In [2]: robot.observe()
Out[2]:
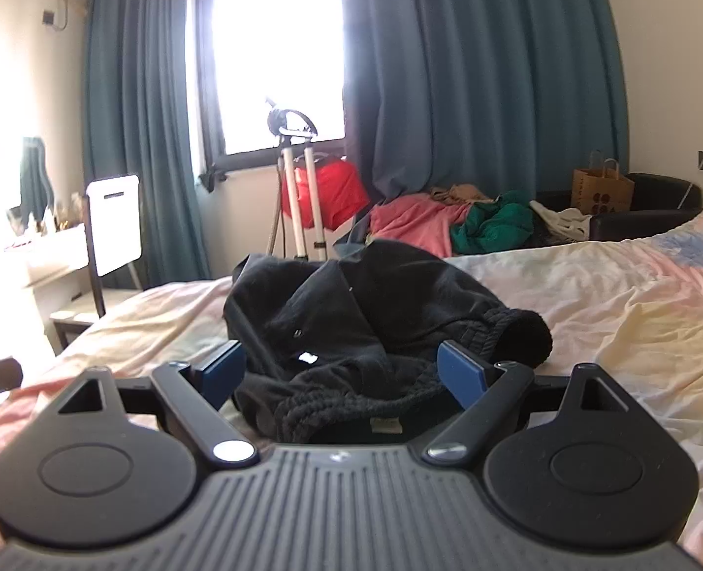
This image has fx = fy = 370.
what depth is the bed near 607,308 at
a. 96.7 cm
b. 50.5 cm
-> b.
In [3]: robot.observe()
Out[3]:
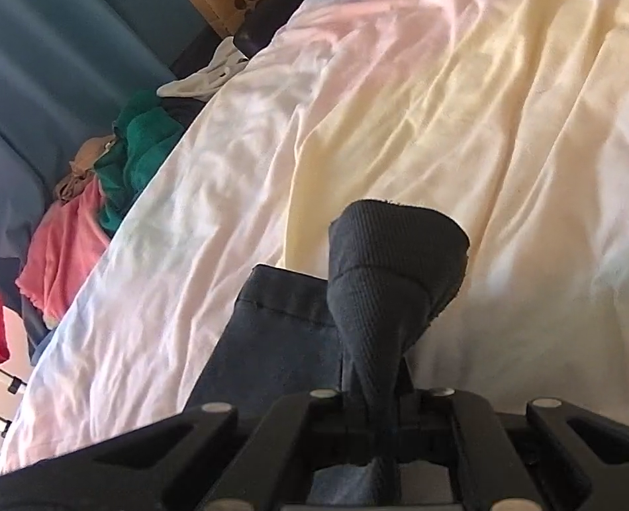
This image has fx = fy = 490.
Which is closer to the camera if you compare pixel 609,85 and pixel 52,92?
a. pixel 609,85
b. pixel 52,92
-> a.
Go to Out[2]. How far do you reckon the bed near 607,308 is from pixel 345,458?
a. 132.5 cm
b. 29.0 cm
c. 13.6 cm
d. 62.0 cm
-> d.
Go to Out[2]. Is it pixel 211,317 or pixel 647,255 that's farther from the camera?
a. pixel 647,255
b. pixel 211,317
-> a.
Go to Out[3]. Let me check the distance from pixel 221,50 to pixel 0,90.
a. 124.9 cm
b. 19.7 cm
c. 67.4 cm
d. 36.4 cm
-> c.
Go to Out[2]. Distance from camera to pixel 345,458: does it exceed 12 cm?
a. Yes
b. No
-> b.
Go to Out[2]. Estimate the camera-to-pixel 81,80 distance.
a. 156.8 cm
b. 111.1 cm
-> a.
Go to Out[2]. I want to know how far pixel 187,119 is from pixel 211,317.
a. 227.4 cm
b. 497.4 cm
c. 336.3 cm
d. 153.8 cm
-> d.
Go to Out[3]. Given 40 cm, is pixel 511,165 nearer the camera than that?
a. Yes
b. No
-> a.
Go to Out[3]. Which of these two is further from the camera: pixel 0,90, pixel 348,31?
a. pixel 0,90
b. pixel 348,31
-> a.
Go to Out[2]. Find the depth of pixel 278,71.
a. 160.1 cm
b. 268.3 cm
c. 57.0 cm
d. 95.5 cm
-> a.
